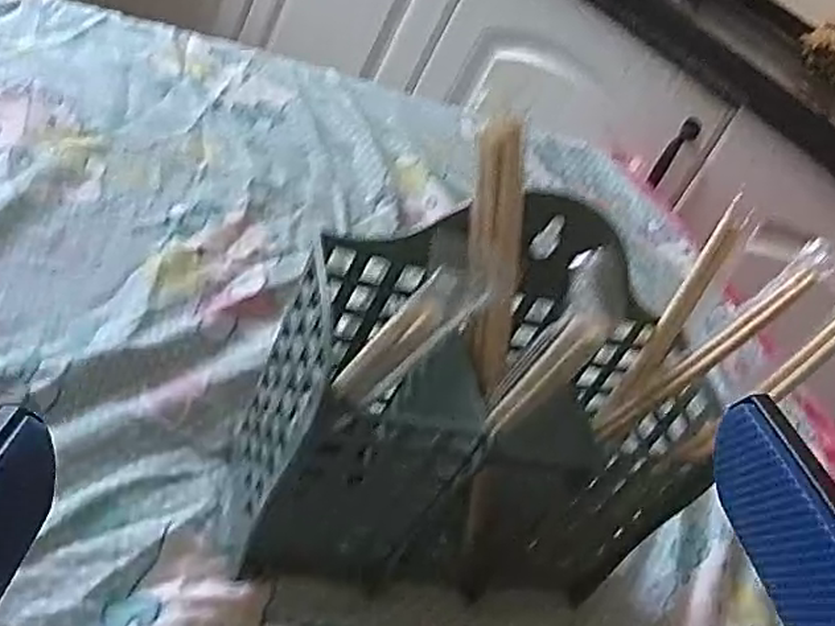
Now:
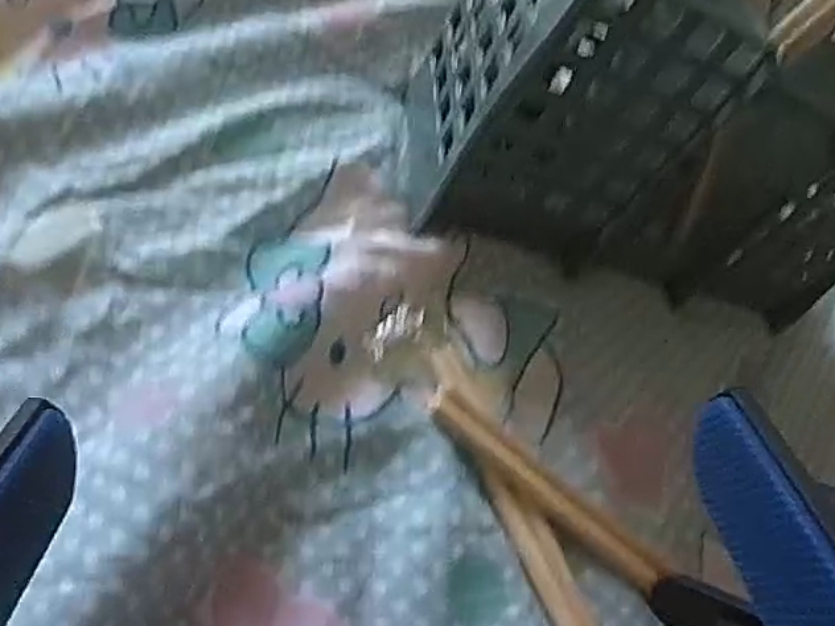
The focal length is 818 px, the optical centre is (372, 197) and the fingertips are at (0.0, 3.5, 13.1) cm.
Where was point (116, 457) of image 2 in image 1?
out of view
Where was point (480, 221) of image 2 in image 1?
[288, 562]
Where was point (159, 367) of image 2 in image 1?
out of view
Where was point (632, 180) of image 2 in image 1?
[404, 523]
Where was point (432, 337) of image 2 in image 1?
out of view
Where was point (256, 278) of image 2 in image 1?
out of view
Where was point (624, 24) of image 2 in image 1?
[352, 439]
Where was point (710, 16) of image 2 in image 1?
[421, 427]
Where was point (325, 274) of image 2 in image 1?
[156, 625]
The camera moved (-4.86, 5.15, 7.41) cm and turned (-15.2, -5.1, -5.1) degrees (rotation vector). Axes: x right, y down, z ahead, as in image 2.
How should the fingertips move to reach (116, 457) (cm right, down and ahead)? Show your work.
In image 1: out of view, so can't triangulate
Depth ~ 15.9 cm
Right of the camera ~ -5.4 cm
Down from the camera ~ 5.5 cm
From the fingertips = (right, down, depth) - fingertips = (-5.4, 5.5, 15.9) - (0.0, 3.5, 13.1) = (-5.4, 2.0, 2.8) cm
Between the fingers? no
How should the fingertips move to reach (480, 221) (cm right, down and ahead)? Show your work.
In image 1: (288, 562)
Lens distortion: too large to triangulate
Depth ~ 24.9 cm
Right of the camera = (x - centre x) * depth / focal length = (480 - 372) * 24.9 / 818 = 3.3 cm
Down from the camera = (y - centre y) * depth / focal length = (221 - 197) * 24.9 / 818 = 0.7 cm
From the fingertips = (right, down, depth) - fingertips = (3.3, 0.7, 24.9) - (0.0, 3.5, 13.1) = (3.3, -2.8, 11.8) cm
Between the fingers? no
